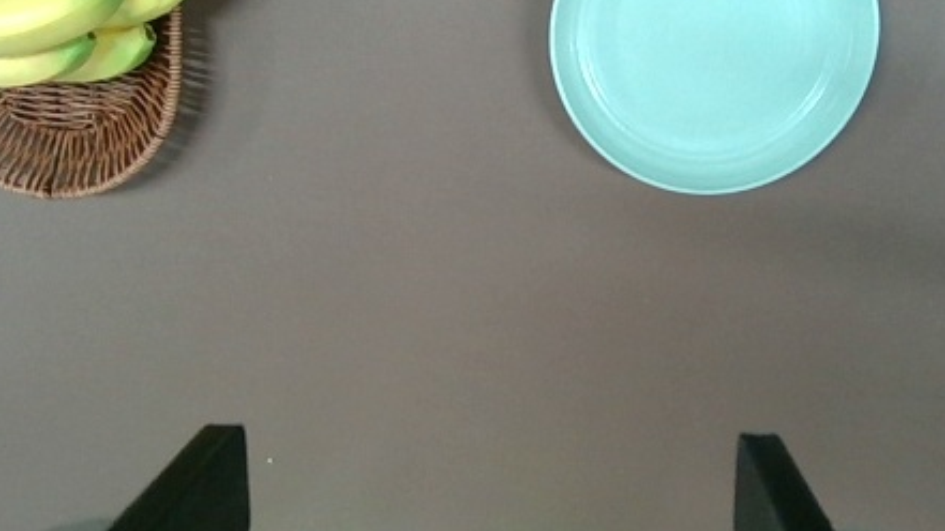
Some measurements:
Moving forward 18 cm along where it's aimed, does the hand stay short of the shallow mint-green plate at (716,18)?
yep
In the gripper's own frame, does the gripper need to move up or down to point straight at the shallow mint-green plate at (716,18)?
up
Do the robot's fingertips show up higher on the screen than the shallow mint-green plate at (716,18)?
nope
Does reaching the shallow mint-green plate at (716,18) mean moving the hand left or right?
right
